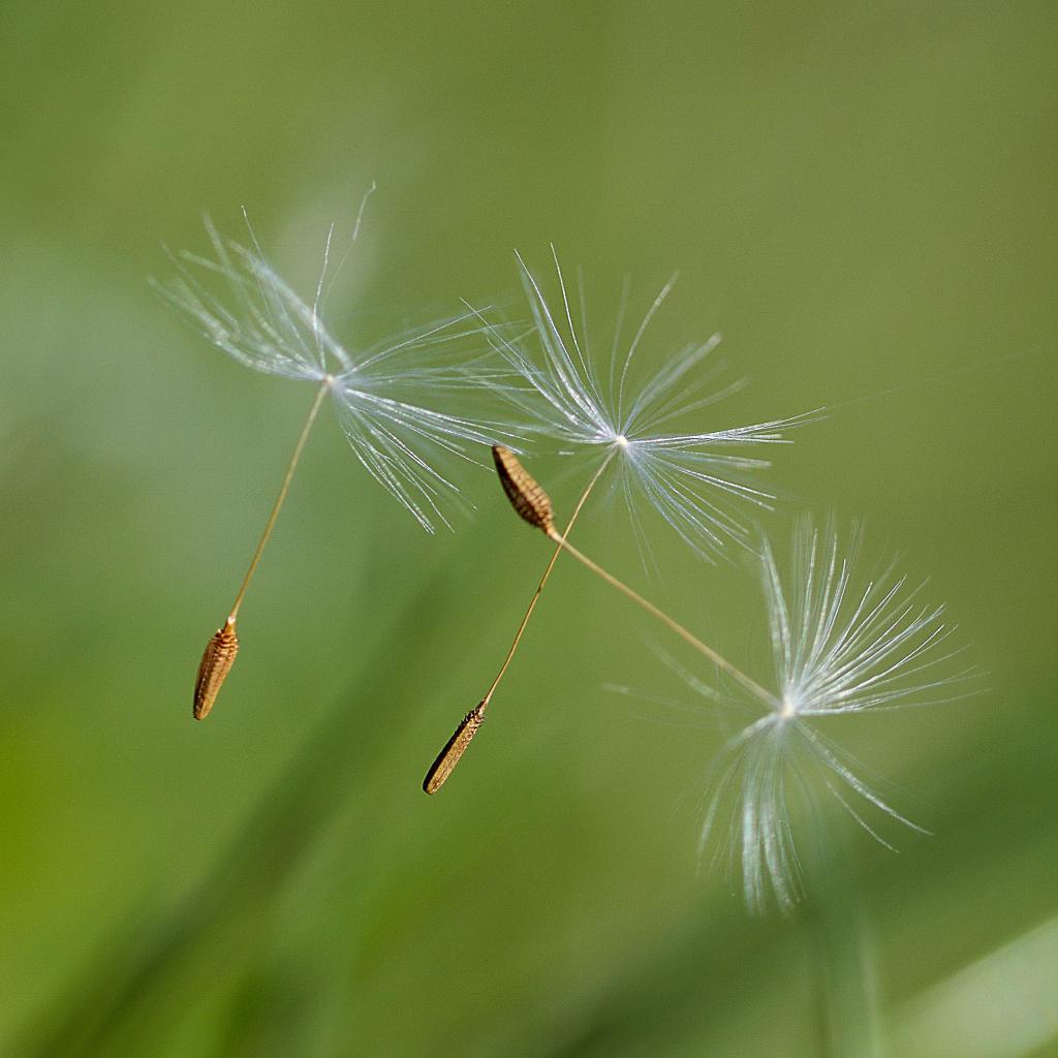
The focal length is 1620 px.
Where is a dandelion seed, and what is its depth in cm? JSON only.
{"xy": [630, 434], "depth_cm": 5.9}
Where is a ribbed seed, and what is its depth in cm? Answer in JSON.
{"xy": [215, 667], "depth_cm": 5.0}
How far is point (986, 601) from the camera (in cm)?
7.7
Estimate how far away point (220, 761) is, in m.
0.079
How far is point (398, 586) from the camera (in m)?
0.079
